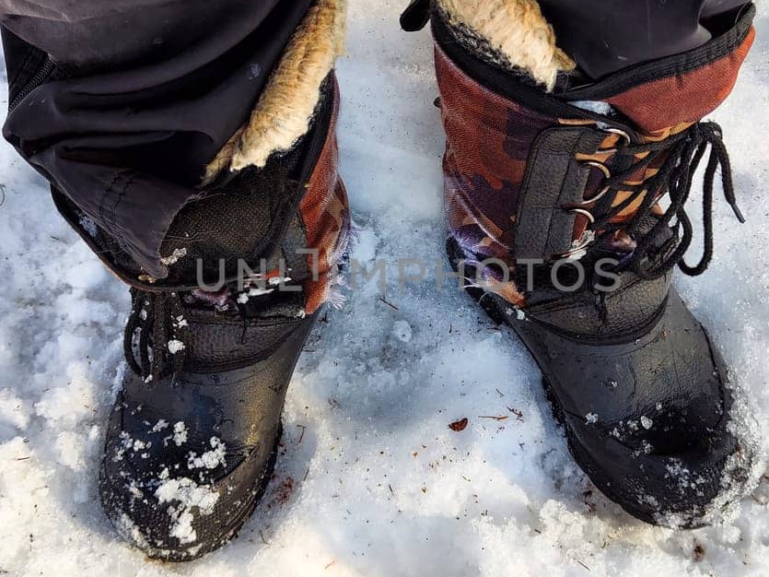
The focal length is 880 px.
The camera sees the cream fur lining at (291, 81) at a depth of 391 millimetres.
The boot sole at (562, 424) appears at a camera distance of 575 millimetres.
Of the black winter boot at (588, 228) and the spot at pixel (385, 204), the one nearer the lens is the black winter boot at (588, 228).
